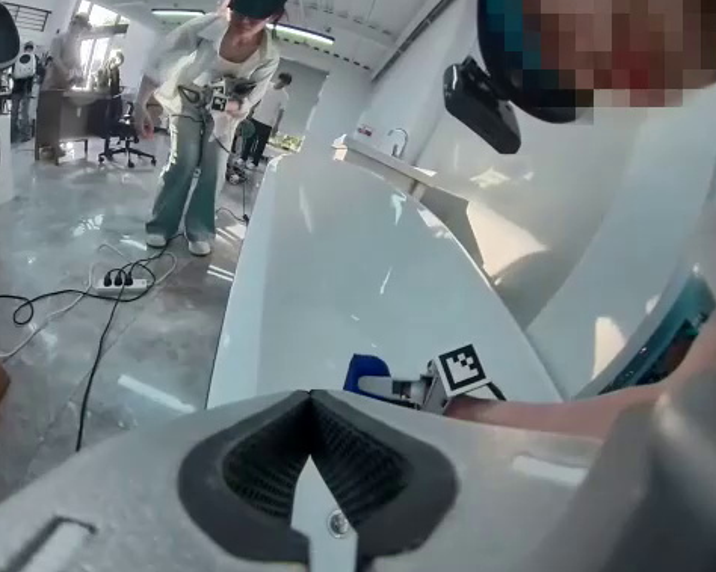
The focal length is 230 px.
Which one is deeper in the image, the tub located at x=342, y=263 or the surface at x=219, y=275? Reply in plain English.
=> Of the surface at x=219, y=275 and the tub located at x=342, y=263, the more distant from the viewpoint is the surface at x=219, y=275.
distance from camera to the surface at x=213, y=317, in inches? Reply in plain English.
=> The surface at x=213, y=317 sits 29.7 in from the camera.
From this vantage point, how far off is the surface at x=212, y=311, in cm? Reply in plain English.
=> Relative to the camera, the surface at x=212, y=311 sits at a depth of 77.1 cm.
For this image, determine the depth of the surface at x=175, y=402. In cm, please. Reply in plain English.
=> In this image, the depth of the surface at x=175, y=402 is roughly 46.4 cm.
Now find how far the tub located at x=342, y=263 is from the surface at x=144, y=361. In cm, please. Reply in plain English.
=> The Euclidean distance from the surface at x=144, y=361 to the tub located at x=342, y=263 measures 74.2 cm.
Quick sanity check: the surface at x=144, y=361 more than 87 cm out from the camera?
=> no
